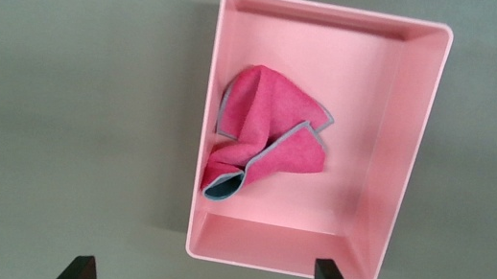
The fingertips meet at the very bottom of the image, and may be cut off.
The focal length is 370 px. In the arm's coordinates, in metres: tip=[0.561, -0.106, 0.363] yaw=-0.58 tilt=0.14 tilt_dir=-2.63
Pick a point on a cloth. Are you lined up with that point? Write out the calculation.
Cloth: pixel (266, 136)
Spot straight below the gripper: (239, 113)
Offset right in the image: about 0.036 m
Offset up in the image: about -0.028 m
Image right, in the arm's axes = (cos(yaw), sin(yaw)) = (cos(-0.58), sin(-0.58)) = (0.836, -0.548)
Image up, in the arm's axes = (-sin(yaw), cos(yaw)) = (0.548, 0.836)
Move = offset right * image right + offset up * image up = 0.036 * (0.836, -0.548) + (-0.028) * (0.548, 0.836) = (0.015, -0.043) m
Goal = tip + move = (0.561, -0.106) + (0.015, -0.043) = (0.576, -0.149) m
Length of the move = sqrt(0.015^2 + (-0.043)^2) = 0.046 m
Lined up (within 0.02 m)? 0.046 >= 0.02, so no
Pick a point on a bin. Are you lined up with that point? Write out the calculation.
Bin: pixel (362, 184)
Spot straight below the gripper: (239, 113)
Offset right in the image: about 0.174 m
Offset up in the image: about -0.106 m
Image right, in the arm's axes = (cos(yaw), sin(yaw)) = (cos(-0.58), sin(-0.58)) = (0.836, -0.548)
Image up, in the arm's axes = (-sin(yaw), cos(yaw)) = (0.548, 0.836)
Move = offset right * image right + offset up * image up = 0.174 * (0.836, -0.548) + (-0.106) * (0.548, 0.836) = (0.087, -0.184) m
Goal = tip + move = (0.561, -0.106) + (0.087, -0.184) = (0.648, -0.290) m
Length of the move = sqrt(0.087^2 + (-0.184)^2) = 0.204 m
Lined up (within 0.02 m)? 0.204 >= 0.02, so no
